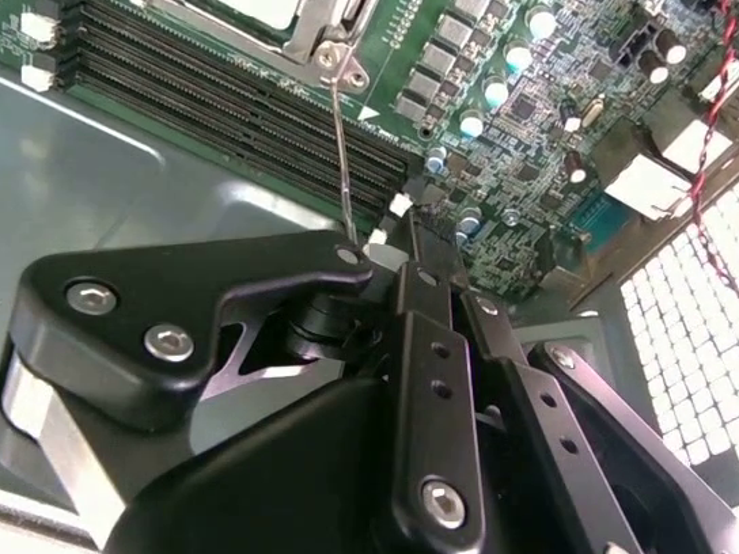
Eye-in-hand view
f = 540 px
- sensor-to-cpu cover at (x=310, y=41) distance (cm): 18
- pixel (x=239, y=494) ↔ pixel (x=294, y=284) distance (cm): 5
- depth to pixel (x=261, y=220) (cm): 23
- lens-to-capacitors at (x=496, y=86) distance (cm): 18
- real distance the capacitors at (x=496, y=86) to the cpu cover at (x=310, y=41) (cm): 7
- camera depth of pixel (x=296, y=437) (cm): 7
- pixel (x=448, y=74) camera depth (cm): 19
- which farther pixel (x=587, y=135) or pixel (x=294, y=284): pixel (x=587, y=135)
